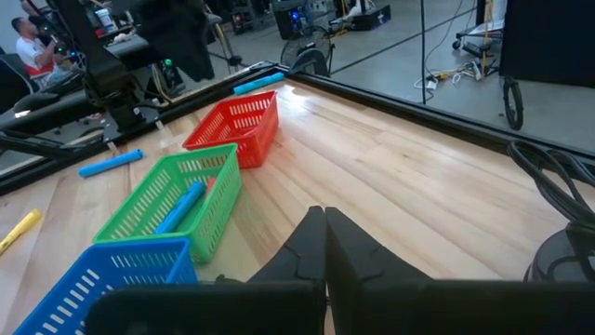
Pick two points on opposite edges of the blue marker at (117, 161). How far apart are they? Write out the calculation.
True span ≈ 12.2 cm
Edge pixels: (79, 174), (141, 153)
Span in the image = √((141 - 79)² + (174 - 153)²) = 65 px
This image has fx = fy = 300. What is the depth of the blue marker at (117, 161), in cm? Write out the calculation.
Distance from the camera = focal length · true span / span in the image = 300 · 12.2 / 65 = 56.3 cm
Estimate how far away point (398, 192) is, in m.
0.32
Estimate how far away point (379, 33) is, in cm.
415.4
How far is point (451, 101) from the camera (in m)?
2.15
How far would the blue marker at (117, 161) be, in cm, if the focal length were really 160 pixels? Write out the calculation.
Distance from the camera = focal length · true span / span in the image = 160 · 12.2 / 65 = 30.0 cm
